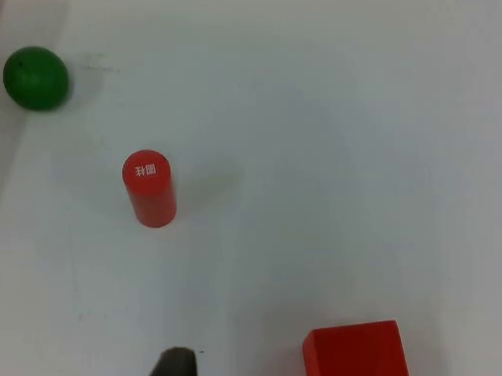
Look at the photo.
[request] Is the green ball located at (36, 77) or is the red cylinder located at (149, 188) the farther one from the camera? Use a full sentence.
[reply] Of the two, the green ball located at (36, 77) and the red cylinder located at (149, 188), the farther is the green ball.
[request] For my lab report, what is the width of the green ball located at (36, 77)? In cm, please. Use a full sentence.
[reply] For the green ball located at (36, 77), the width is 4.5 cm.
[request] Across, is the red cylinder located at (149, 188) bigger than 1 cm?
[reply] Yes.
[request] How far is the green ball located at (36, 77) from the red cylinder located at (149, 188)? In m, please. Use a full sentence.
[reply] Measured point to point, the green ball located at (36, 77) and the red cylinder located at (149, 188) are 0.131 m apart.
